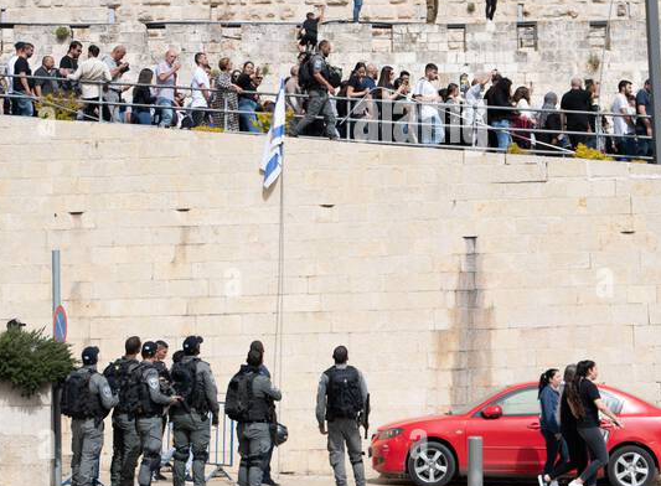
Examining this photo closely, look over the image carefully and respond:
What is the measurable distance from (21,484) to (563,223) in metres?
7.19

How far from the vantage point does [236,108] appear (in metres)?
19.7

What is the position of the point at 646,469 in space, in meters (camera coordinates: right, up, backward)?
(3.36, -2.40, -15.52)

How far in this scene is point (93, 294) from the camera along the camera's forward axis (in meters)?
18.0

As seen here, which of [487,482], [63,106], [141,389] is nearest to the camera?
[141,389]

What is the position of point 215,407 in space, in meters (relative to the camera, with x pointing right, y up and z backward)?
(-1.08, -1.54, -13.95)

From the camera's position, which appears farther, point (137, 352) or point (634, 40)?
point (634, 40)

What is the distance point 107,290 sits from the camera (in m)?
18.0

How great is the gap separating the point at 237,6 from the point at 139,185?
942 cm

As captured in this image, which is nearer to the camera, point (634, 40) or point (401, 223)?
point (401, 223)

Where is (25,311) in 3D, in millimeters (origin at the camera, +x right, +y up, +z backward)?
(-3677, -825, -18045)

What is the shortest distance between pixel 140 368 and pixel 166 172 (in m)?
4.73

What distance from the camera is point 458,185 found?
58.5ft

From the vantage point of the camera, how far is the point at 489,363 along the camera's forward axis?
17462 millimetres

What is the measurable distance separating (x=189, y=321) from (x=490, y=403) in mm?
4027

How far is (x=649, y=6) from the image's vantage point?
17.7 m

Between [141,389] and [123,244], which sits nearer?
[141,389]

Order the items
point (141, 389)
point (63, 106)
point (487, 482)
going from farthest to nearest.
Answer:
point (63, 106) → point (487, 482) → point (141, 389)

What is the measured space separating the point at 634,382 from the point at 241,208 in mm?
5167

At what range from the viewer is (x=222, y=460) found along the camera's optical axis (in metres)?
16.9

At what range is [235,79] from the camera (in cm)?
2028

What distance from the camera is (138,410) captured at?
1375 cm

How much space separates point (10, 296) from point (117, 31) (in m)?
6.35
